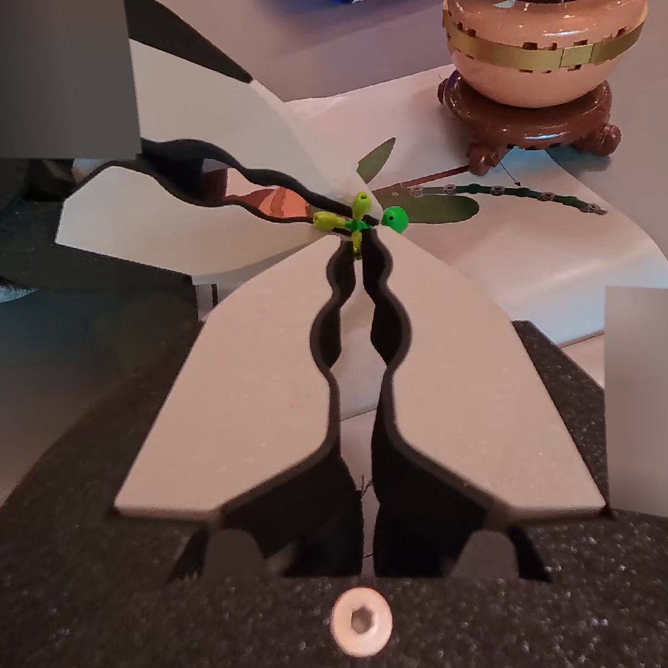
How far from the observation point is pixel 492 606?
0.174 ft

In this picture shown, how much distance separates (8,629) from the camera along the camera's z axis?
0.058 metres

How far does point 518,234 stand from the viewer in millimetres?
201

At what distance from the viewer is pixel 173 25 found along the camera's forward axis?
5.41 inches

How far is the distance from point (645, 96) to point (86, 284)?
28.2 centimetres

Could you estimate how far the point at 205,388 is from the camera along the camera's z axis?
0.272ft

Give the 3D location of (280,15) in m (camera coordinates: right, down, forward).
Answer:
(-0.040, -0.243, 0.353)

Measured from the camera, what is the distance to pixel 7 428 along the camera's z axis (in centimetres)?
19.9

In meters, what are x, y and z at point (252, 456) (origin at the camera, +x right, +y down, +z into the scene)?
(-0.011, 0.016, 0.073)

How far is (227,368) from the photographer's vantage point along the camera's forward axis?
0.086m

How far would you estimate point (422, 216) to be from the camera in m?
0.221
